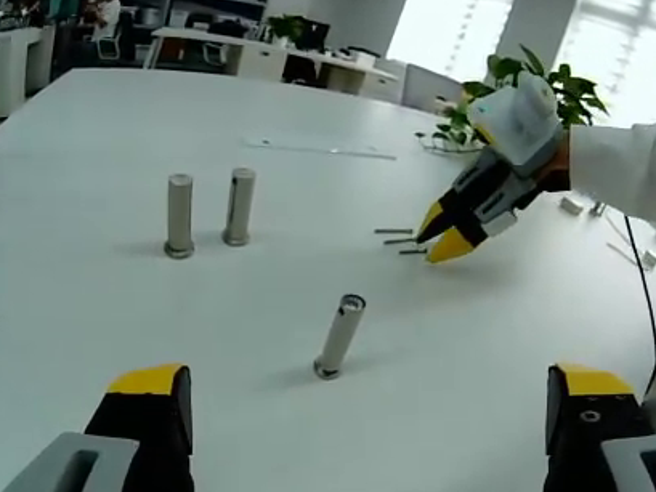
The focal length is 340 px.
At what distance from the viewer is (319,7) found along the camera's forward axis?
449.0cm

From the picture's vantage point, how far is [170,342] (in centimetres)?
19.2

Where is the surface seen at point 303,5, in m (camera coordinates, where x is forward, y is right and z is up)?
(4.338, -0.477, 3.747)

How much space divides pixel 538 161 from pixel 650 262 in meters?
0.782

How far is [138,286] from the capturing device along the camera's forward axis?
8.61 inches

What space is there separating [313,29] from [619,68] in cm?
301.9

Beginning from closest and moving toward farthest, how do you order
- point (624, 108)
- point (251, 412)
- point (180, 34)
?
point (251, 412) < point (624, 108) < point (180, 34)

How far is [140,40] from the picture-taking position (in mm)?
3794

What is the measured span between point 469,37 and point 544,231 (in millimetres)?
3158

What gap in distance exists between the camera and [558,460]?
0.059 meters

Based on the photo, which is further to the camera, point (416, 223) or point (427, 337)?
point (416, 223)

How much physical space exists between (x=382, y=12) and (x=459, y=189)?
15.668ft

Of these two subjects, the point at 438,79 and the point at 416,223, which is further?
the point at 438,79

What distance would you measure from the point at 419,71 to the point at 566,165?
1.561 m

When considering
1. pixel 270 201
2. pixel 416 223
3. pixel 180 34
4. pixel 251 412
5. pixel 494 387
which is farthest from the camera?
pixel 180 34

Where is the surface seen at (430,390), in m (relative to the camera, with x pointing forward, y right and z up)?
(0.211, 0.068, -0.101)

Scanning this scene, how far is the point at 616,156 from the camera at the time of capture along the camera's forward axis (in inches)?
8.32

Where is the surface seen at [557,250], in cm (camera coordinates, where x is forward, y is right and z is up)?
(47.8, 38.5, -1.4)

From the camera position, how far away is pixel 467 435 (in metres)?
0.183

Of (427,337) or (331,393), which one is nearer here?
(331,393)

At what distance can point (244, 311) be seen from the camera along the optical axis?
0.762ft

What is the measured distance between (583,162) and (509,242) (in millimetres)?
221

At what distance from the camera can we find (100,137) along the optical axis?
0.387 metres
